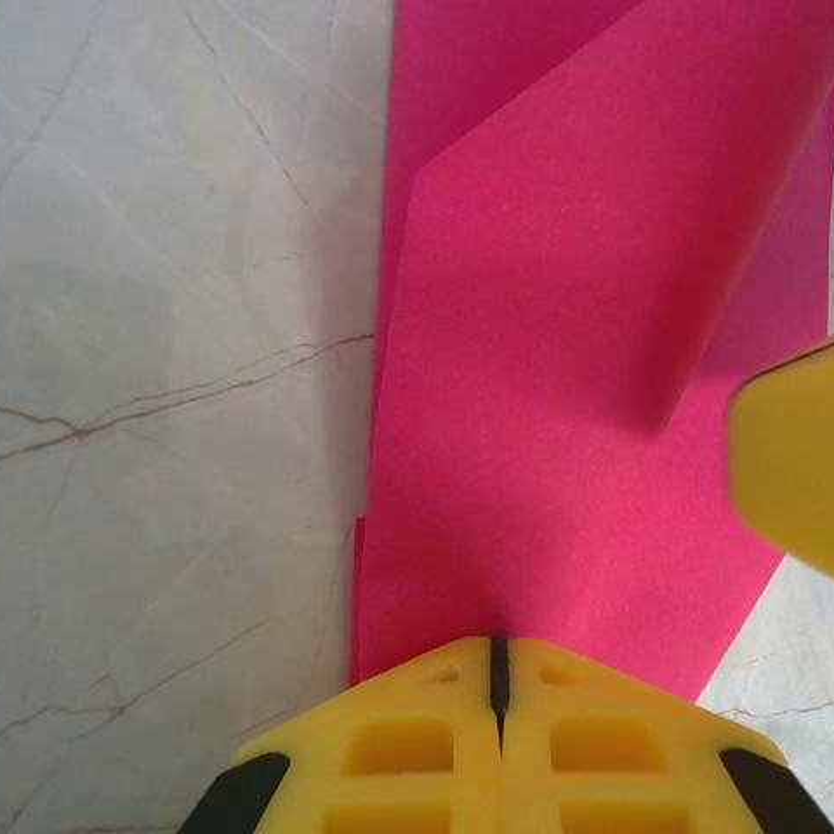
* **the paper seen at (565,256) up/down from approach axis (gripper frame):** 2.0 inches up
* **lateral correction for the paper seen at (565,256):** 0.4 inches right
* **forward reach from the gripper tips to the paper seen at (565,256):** 1.1 inches
